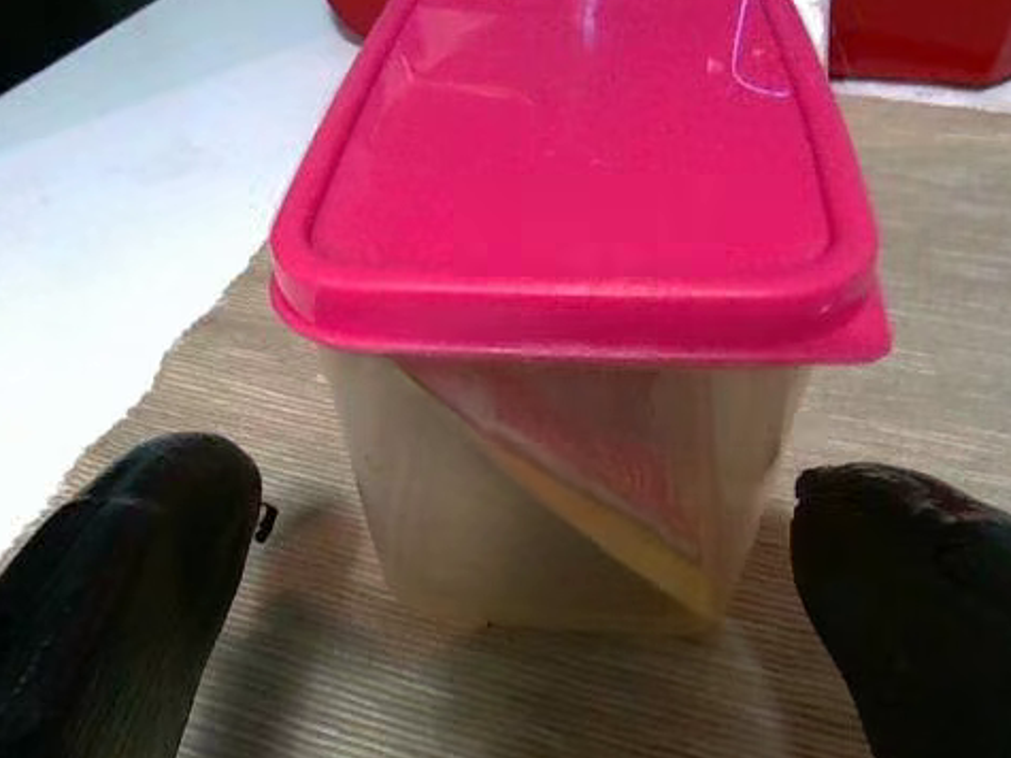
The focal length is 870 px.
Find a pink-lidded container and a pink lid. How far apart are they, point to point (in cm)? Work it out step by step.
Pink-lidded container: at (573, 241), depth ≈ 8.3 cm
Pink lid: at (569, 162), depth ≈ 9.3 cm
Offset in the image plane ≈ 1.1 cm
Depth offset = 9.3 − 8.3 = 1.0 cm
Total distance = √(offset in the image plane² + depth offset²) = √(1.1² + 1.0²) = 1.5 cm
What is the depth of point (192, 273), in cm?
20.3
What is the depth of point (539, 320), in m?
0.08
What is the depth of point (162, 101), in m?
0.28
